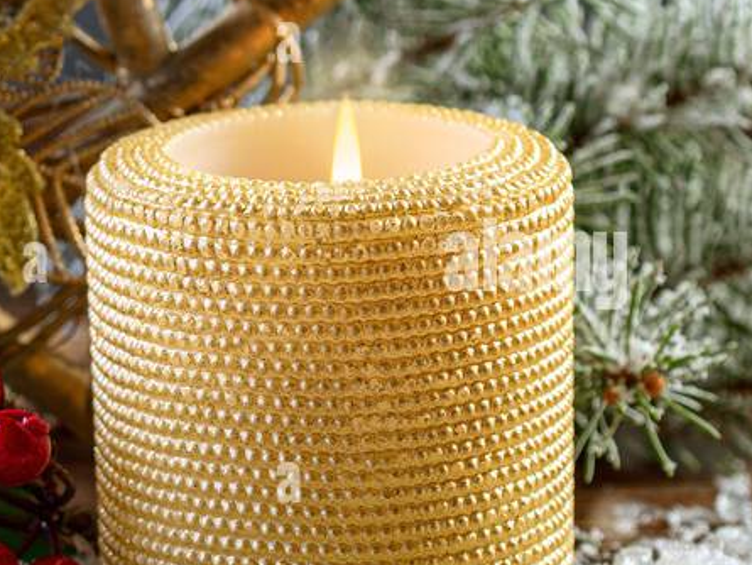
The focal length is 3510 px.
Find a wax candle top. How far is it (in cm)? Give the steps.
Location: (333, 142)
Endpoints: (166, 146), (509, 127)
Size in pixels = sqrt((509 - 166)^2 + (146 - 127)^2) = 344 px
Real size ≈ 5.2 cm
Distance from the camera = focal length * real size / size in pixels = 3510 * 5.2 / 344 = 53.1 cm
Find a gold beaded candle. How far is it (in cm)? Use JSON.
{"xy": [333, 384], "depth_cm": 48.2}
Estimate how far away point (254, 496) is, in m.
0.485
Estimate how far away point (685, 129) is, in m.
0.618
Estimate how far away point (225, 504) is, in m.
0.487
